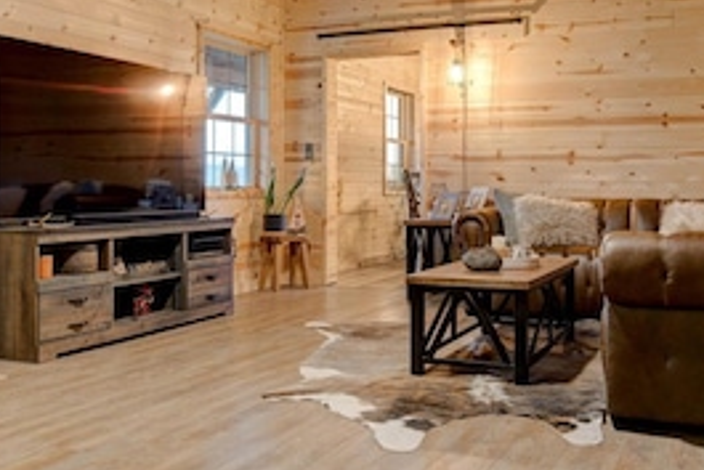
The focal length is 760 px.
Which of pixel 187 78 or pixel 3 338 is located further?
pixel 187 78

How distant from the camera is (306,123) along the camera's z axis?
6.91m

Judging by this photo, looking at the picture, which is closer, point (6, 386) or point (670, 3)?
point (6, 386)

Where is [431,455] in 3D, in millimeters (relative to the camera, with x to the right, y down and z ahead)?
(276, 732, 2572)

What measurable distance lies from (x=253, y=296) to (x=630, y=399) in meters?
4.18

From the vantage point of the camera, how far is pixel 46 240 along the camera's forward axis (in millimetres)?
4136

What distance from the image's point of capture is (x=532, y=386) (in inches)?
132

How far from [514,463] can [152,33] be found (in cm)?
423

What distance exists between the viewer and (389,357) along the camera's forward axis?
401cm

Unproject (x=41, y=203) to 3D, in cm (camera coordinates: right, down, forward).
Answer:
(-168, -19, 437)

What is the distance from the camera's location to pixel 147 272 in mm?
4854

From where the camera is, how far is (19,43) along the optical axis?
14.0 ft

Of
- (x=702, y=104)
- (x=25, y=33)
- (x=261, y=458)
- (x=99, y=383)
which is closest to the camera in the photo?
(x=261, y=458)

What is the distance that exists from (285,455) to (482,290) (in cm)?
118

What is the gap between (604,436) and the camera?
2.67 metres

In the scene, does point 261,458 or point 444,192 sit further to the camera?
point 444,192

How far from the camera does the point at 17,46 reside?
4.26 m

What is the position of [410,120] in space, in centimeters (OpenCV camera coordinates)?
(77, -146, 957)

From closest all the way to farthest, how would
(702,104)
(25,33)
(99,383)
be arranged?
(99,383) < (25,33) < (702,104)

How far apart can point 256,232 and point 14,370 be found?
2943mm

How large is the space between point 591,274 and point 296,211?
3.01 metres

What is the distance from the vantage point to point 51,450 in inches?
109

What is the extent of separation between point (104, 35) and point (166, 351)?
2.20 metres
